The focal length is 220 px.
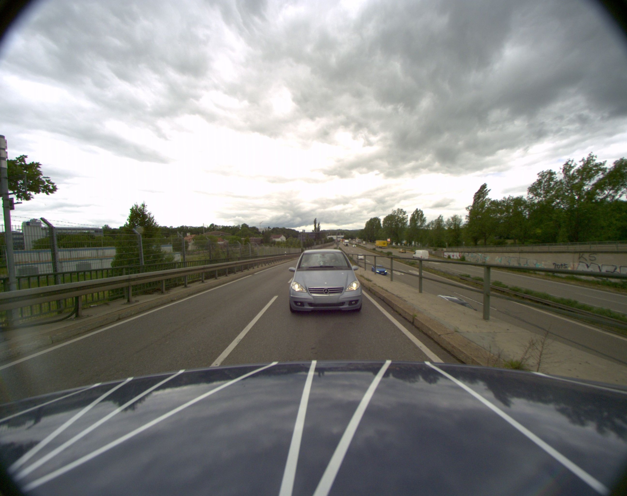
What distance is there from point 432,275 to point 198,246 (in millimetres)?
34911

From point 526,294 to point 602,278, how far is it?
15761mm

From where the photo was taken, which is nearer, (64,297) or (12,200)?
(12,200)

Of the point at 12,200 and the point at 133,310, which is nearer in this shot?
the point at 12,200

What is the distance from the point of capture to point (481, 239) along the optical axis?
239 ft

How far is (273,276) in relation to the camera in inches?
563

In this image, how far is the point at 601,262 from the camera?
26686mm

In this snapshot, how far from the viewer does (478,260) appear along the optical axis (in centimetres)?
4802

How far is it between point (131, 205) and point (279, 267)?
13334mm

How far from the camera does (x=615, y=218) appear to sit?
31.9 metres

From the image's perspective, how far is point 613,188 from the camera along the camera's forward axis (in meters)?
36.8

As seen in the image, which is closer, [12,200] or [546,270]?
[12,200]

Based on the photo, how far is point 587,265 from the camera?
1106 inches

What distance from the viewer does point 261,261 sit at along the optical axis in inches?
793

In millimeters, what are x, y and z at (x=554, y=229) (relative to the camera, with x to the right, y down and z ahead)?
(53784, -4682, 49348)

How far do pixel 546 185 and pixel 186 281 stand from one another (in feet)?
214

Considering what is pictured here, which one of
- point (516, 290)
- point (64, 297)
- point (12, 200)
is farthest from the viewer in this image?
point (516, 290)

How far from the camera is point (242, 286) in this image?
10.7 m

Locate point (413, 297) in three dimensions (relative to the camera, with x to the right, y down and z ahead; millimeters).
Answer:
(2914, 1386, 6521)

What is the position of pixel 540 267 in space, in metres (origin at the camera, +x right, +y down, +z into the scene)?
(35.05, 2.70, 34.24)

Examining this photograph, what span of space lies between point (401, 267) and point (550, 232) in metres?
41.7

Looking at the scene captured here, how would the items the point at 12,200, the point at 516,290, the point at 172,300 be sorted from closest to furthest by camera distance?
the point at 12,200 → the point at 172,300 → the point at 516,290

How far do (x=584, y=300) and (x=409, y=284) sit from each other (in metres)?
15.5
